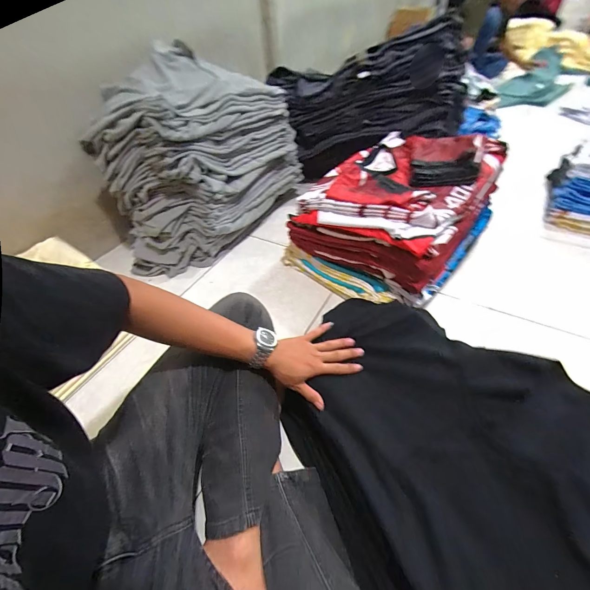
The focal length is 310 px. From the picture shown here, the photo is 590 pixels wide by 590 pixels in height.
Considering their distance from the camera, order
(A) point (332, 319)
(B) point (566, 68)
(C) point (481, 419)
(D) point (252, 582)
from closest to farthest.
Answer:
(D) point (252, 582) < (C) point (481, 419) < (A) point (332, 319) < (B) point (566, 68)

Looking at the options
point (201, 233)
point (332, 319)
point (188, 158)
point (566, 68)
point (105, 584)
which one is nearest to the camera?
point (105, 584)

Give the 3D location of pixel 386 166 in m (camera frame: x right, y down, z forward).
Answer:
(0.258, -0.363, 0.864)

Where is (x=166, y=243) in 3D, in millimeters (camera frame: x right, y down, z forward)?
(-378, -152, 896)

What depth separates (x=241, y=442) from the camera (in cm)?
48.7

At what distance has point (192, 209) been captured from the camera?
0.855 m

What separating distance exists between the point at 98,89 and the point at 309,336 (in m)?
0.796

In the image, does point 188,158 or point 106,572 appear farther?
point 188,158

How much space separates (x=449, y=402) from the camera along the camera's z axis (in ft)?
1.634

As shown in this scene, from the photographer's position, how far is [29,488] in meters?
0.245

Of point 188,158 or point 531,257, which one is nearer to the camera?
point 188,158

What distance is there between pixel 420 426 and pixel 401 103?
3.195 feet

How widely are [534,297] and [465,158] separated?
475 millimetres

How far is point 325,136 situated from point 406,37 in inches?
13.49

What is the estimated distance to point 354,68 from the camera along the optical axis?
896 millimetres

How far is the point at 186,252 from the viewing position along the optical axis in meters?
0.919

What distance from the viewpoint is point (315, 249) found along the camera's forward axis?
2.760 ft

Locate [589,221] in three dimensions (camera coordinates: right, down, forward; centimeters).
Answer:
(90.0, -22.5, 93.3)

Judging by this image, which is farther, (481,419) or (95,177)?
(95,177)

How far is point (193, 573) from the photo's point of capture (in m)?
0.374

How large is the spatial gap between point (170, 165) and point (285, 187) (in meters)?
0.465

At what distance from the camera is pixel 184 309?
1.477 ft

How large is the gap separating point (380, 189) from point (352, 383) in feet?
1.603
